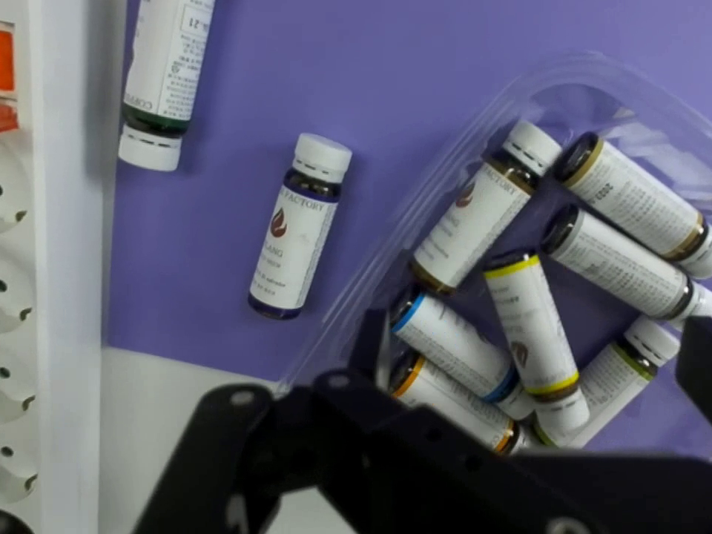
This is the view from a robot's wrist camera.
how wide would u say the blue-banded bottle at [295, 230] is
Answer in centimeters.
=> Somewhere near 2.3 cm.
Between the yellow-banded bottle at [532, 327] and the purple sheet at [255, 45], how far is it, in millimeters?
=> I get 161 mm.
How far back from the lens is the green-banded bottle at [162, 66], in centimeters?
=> It's roughly 20.3 cm from the lens.
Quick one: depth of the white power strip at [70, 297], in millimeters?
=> It's about 233 mm away.
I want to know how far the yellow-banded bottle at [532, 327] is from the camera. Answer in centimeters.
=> Roughly 21.9 cm.
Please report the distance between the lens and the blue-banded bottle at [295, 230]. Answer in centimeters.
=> The depth is 22.2 cm.
